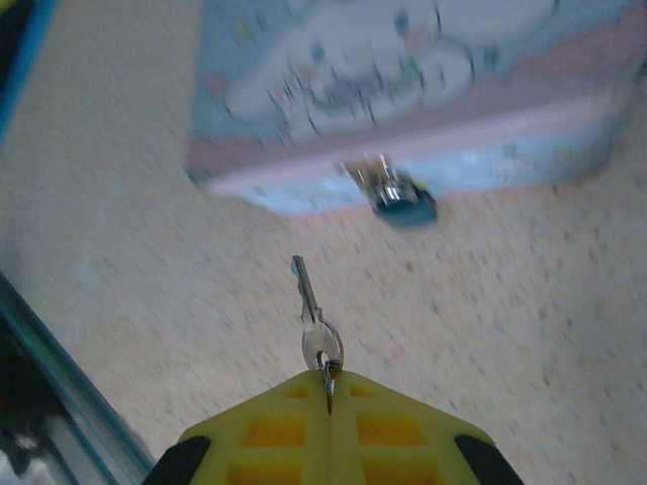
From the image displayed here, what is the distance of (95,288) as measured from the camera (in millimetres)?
336

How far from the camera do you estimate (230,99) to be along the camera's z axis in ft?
0.583

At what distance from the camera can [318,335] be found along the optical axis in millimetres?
97

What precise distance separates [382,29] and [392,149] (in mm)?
46

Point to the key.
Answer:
[310,305]

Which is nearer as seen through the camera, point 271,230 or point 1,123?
point 271,230

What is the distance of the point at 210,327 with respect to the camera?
0.261m

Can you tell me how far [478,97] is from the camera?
0.121 meters

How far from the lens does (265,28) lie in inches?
6.86

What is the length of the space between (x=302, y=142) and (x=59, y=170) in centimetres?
37.2

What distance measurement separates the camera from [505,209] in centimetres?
18.2

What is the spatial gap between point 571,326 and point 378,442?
0.419 feet

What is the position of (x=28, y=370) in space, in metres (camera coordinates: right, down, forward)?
(-0.273, 0.114, 0.361)

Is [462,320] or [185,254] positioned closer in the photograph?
[462,320]

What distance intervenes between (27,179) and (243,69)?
0.399 meters

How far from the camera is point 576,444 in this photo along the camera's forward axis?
15.3 cm

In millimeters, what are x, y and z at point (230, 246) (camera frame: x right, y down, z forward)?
(-63, 0, 265)

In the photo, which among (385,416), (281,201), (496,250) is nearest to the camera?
(385,416)
